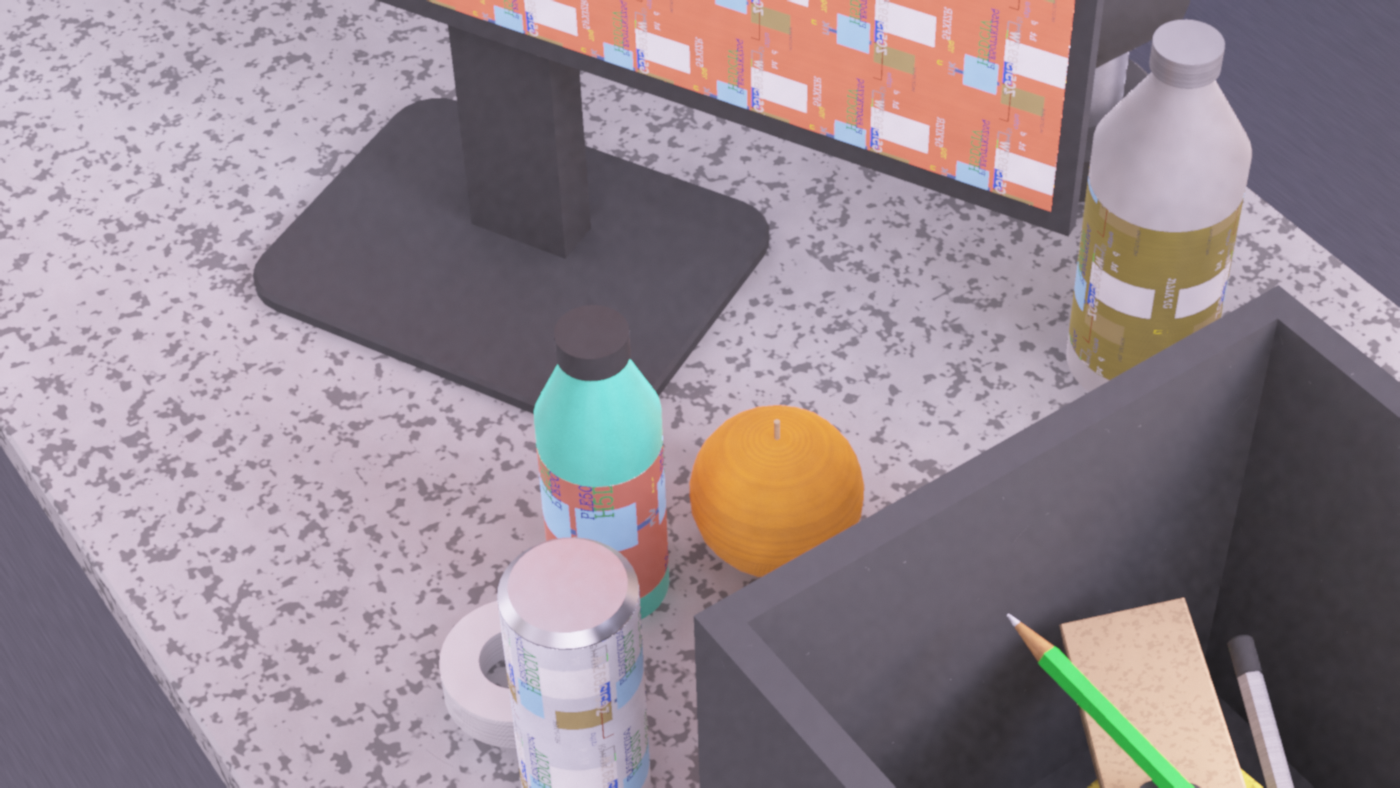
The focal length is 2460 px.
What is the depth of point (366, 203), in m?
1.25
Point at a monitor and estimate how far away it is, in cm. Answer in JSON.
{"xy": [636, 230], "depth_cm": 123.1}
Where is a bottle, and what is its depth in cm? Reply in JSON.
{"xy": [1158, 210], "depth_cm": 106.3}
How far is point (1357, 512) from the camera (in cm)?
89.8
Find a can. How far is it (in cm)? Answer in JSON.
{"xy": [575, 666], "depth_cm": 91.2}
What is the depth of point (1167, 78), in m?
1.04
